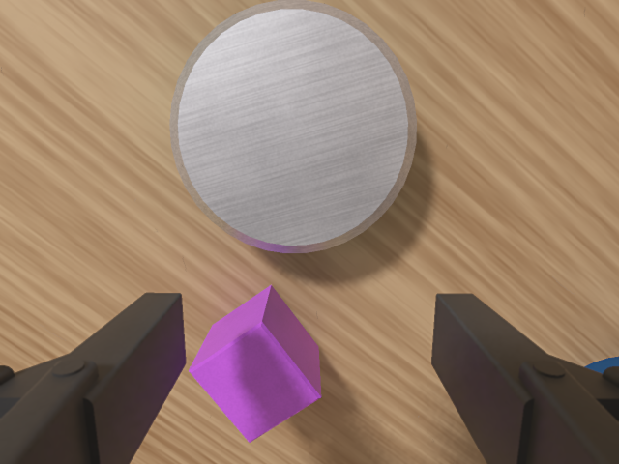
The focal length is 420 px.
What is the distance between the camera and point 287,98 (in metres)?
0.137

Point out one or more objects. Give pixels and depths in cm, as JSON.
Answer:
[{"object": "block", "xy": [259, 364], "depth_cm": 15.0}, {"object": "can", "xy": [293, 126], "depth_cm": 13.9}]

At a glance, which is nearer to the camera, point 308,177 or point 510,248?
point 308,177

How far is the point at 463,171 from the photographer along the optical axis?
6.97 inches

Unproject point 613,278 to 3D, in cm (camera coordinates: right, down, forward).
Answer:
(13.7, 2.1, 18.7)

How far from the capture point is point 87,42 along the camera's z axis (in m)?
0.166

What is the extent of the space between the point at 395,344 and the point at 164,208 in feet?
0.395

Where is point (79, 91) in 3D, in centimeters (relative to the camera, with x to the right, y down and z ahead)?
(-9.4, -5.7, 17.0)

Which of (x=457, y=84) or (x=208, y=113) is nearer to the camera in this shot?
(x=208, y=113)

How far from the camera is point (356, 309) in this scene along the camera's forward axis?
0.190 m

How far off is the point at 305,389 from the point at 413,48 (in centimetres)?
13.8

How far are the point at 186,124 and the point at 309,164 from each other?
0.142ft

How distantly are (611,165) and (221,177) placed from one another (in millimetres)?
162

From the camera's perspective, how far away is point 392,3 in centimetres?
16.3

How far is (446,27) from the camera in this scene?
165 mm

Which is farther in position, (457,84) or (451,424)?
(451,424)

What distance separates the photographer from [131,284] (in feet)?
0.613

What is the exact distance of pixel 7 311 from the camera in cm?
18.9
